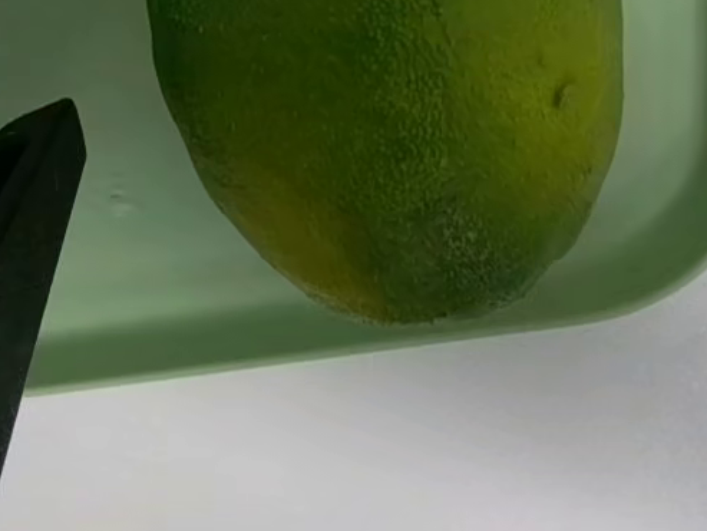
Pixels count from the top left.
> Compared with the tray at (324, 356), is the green fruit at (387, 35) closer to the camera?
yes
> Which one's further back, the point at (297, 178) or the point at (689, 276)?
the point at (689, 276)
> Does the point at (276, 91) sit beyond the 20 cm mark from the camera?
no
> i need the depth for the point at (458, 111)
Give it in cm.
10.2 cm
> Between the tray at (324, 356) and the green fruit at (387, 35), how far is it (cm)?
12.3 cm
